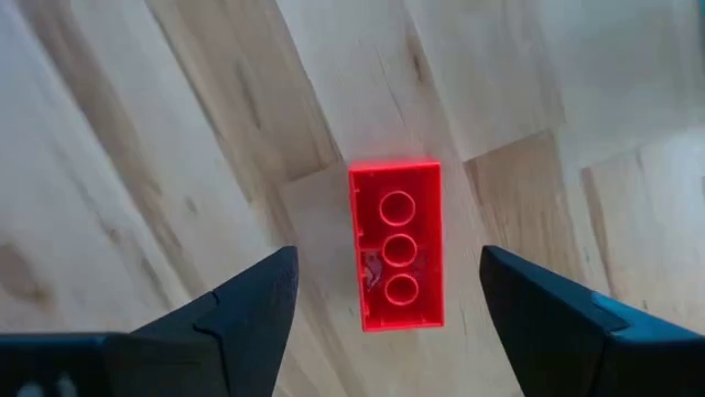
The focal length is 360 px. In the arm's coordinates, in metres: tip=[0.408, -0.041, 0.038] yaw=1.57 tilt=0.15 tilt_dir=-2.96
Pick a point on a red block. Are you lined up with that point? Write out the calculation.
Red block: pixel (394, 186)
Going straight down, the gripper lands at: (390, 236)
Error right in the image: about 0.001 m
Error up in the image: about 0.018 m
Image right, in the arm's axes = (cos(yaw), sin(yaw)) = (cos(1.57), sin(1.57)) = (0.001, 1.000)
Image up, in the arm's axes = (-sin(yaw), cos(yaw)) = (-1.000, 0.001)
Move = error right * image right + error up * image up = 0.001 * (0.001, 1.000) + 0.018 * (-1.000, 0.001) = (-0.018, 0.001) m
Target = tip + move = (0.408, -0.041) + (-0.018, 0.001) = (0.390, -0.040) m
Distance to move = sqrt((-0.018)^2 + 0.001^2) = 0.018 m
Lined up (within 0.02 m)? 0.018 < 0.02, so yes
